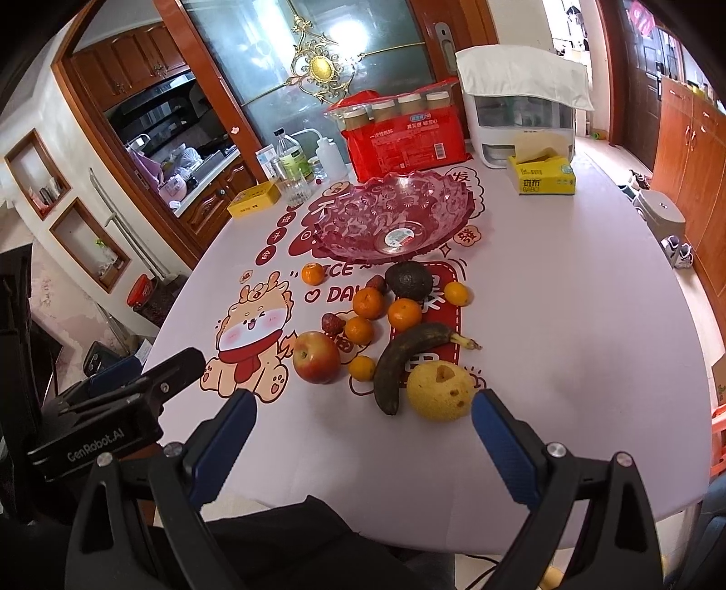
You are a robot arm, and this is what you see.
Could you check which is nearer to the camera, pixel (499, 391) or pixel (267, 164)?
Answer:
Pixel (499, 391)
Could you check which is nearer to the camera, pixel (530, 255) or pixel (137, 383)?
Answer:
Pixel (137, 383)
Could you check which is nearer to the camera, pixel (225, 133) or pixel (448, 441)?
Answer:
Pixel (448, 441)
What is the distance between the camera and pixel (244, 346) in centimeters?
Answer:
About 46.0 centimeters
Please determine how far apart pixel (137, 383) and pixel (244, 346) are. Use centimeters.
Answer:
About 38.0 centimeters
